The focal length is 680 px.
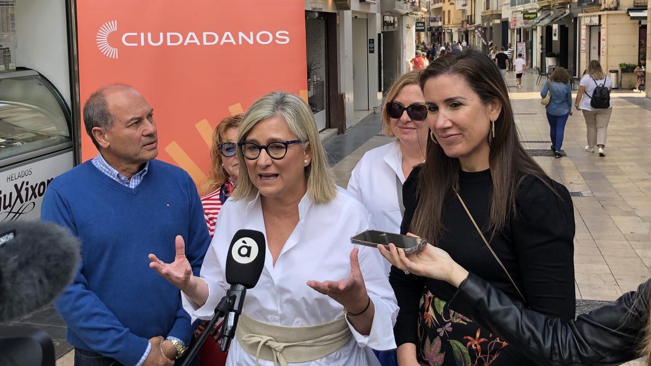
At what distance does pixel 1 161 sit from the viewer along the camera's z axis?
5148mm

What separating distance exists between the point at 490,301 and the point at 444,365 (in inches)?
22.4

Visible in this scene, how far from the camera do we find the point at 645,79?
2639 centimetres

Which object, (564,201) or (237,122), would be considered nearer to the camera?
(564,201)

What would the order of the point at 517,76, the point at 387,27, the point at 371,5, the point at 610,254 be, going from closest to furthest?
the point at 610,254 → the point at 371,5 → the point at 387,27 → the point at 517,76

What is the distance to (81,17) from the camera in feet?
13.2

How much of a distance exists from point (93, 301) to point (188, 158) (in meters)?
1.48

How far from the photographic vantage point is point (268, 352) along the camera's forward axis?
2.49 metres

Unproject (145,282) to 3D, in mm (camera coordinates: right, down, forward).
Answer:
(-787, 433, 2961)

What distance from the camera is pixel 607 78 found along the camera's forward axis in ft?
46.2

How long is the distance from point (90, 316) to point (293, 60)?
1.97 metres

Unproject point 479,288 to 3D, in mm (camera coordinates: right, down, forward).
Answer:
(434, 298, 1915)

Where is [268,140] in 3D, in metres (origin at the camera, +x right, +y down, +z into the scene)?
(-0.21, -0.16, 2.55)

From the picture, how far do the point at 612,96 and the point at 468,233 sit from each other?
25392 millimetres

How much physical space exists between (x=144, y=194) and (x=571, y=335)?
1923mm

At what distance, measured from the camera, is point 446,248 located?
7.68 feet

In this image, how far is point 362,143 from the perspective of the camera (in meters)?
15.4

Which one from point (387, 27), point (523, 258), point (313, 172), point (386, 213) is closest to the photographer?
point (523, 258)

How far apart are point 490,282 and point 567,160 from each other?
12.2 m

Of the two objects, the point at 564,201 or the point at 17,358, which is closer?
the point at 17,358

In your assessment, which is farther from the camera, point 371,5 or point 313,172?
point 371,5

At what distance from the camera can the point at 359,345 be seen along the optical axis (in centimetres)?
247

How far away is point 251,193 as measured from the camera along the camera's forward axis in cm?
270
